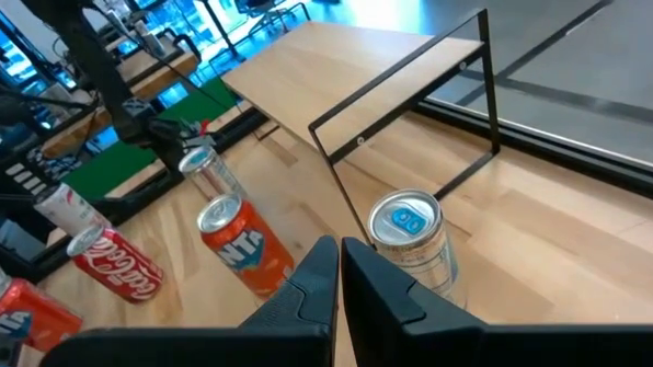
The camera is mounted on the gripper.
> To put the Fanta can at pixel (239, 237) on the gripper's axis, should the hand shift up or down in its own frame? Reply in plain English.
In gripper coordinates, the vertical direction toward the Fanta can at pixel (239, 237) is down.
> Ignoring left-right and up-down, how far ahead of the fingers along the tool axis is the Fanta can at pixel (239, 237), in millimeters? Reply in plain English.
The approach depth from the fingertips to the Fanta can at pixel (239, 237) is about 227 mm.
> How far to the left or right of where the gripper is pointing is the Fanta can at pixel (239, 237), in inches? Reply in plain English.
The left/right displacement of the Fanta can at pixel (239, 237) relative to the tool tip is 3.3 in left.
